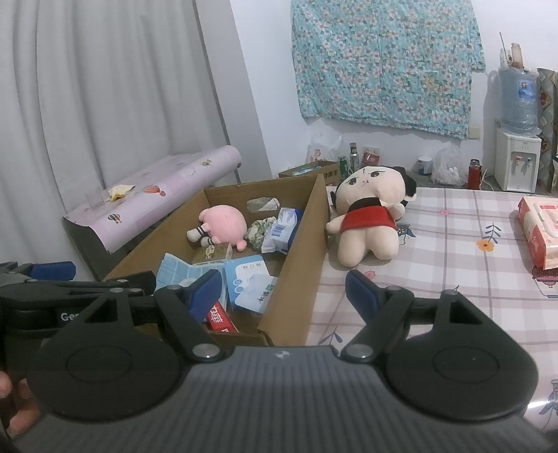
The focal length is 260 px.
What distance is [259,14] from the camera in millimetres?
1335

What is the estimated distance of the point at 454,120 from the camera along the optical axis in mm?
1387

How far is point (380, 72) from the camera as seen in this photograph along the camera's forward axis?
149.6 centimetres

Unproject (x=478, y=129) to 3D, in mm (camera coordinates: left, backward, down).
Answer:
(-1330, -1326, -567)

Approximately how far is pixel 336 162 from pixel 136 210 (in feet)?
3.926

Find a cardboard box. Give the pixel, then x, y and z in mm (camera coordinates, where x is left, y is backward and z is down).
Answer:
(296,278), at (-16, -291, 76)

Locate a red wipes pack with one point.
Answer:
(538, 229)

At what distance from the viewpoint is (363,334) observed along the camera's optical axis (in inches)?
2.39

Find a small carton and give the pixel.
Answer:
(310,172)

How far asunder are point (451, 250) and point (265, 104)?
1458mm

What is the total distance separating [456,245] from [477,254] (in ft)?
0.142

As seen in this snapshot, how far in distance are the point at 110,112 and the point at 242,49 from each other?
83.6cm

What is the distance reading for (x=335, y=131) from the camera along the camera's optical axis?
190.6 cm

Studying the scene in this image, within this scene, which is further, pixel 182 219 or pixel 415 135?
pixel 415 135

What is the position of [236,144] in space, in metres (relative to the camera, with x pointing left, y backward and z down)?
(0.312, -1.689, -0.455)

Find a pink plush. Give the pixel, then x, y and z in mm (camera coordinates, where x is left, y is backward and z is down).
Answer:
(223,223), at (124, -533, 23)

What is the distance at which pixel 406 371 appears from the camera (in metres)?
0.043

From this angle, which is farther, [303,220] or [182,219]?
[182,219]

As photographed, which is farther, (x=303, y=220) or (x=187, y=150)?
(x=187, y=150)

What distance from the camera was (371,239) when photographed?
0.387 m

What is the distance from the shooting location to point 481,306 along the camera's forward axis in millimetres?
250

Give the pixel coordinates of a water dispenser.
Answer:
[515, 132]
